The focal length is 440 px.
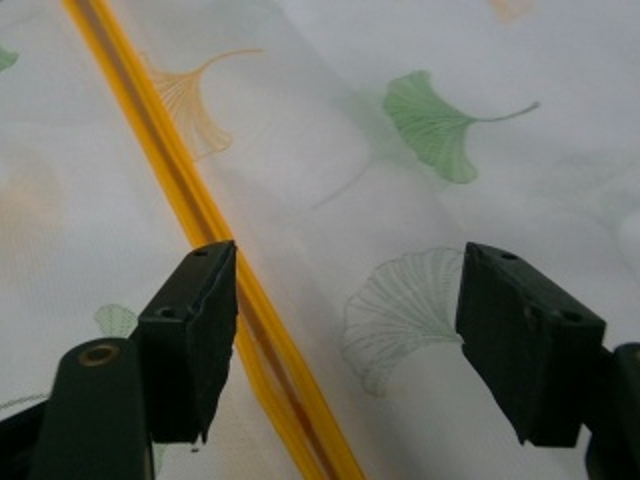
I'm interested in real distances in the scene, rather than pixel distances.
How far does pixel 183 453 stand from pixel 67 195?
10.1 centimetres

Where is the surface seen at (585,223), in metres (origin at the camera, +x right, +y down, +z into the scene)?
(0.092, -0.006, 0.154)

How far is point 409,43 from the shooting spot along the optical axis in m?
0.185

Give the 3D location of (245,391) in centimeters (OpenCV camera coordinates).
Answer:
(-2.3, 4.6, 13.2)

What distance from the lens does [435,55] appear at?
0.183 meters

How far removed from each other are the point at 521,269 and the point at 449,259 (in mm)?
62

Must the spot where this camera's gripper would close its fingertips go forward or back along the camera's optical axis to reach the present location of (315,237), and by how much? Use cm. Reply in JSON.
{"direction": "forward", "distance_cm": 3.9}

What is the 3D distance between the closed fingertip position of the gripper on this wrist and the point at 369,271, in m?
0.036

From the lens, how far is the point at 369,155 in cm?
16.4

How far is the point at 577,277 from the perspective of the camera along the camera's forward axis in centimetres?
14.6

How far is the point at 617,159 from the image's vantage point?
164 mm

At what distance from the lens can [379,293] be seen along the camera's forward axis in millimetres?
144

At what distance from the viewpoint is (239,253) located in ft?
0.489

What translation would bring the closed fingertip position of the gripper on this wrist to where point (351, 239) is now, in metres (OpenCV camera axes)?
(0.006, -0.007, 0.038)

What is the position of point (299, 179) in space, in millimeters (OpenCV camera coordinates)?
(-8, -22, 160)

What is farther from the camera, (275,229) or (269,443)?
(275,229)

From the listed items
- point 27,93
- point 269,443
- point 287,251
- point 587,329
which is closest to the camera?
point 587,329

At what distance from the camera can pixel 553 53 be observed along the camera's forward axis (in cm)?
18.3

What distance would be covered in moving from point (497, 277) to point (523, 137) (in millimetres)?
103

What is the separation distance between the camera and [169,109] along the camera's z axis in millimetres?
172

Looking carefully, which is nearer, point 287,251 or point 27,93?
point 287,251

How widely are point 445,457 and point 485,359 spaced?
0.173ft

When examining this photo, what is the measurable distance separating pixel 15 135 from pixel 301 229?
0.122 m

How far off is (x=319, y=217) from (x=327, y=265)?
1.8cm

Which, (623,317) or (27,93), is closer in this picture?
(623,317)

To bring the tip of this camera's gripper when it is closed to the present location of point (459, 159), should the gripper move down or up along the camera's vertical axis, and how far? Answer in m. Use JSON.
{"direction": "up", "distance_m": 0.037}

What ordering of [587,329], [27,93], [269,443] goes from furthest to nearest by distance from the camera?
1. [27,93]
2. [269,443]
3. [587,329]
